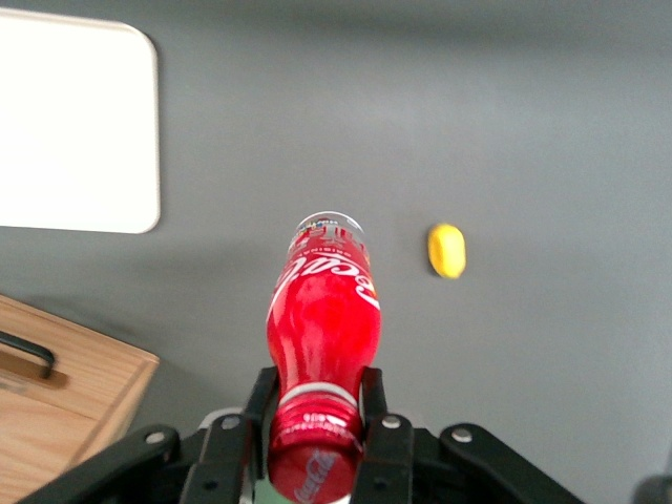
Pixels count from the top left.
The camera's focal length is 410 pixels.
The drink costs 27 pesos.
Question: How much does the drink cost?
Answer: The drink costs 27 pesos.

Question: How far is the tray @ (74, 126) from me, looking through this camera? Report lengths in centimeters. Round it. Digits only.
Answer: 53

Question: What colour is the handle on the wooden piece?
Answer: The handle is black.

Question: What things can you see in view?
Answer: Coke bottle, yellow object, white panel, wooden piece with handle, gripper

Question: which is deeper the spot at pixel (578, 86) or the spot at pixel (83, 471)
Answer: spot at pixel (578, 86)

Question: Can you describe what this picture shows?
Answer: My black gripper is holding a bottle with a red label above a grey surface, with a small yellow object, a white rounded panel and a wooden piece with a black handle nearby.

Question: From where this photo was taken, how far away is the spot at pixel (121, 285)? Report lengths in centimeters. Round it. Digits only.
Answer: 59

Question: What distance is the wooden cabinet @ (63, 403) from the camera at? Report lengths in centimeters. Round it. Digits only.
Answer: 47

